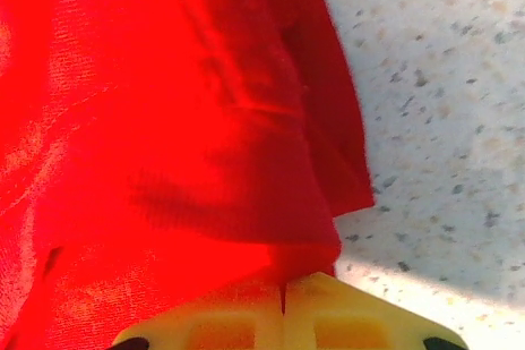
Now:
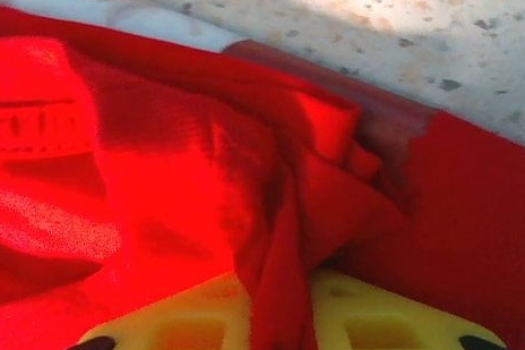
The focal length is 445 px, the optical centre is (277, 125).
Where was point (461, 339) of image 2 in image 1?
on the gripper
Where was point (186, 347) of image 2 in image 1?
on the gripper
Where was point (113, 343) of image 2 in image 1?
on the gripper
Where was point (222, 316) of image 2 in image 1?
on the gripper
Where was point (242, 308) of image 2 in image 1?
on the gripper
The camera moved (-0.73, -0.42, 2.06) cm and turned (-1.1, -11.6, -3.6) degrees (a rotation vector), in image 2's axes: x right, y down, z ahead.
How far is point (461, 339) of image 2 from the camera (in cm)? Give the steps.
In image 1: it moves with the camera, so can't triangulate
Depth ≈ 6.2 cm
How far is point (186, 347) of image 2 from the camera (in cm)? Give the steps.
In image 1: it moves with the camera, so can't triangulate
Depth ≈ 7.1 cm
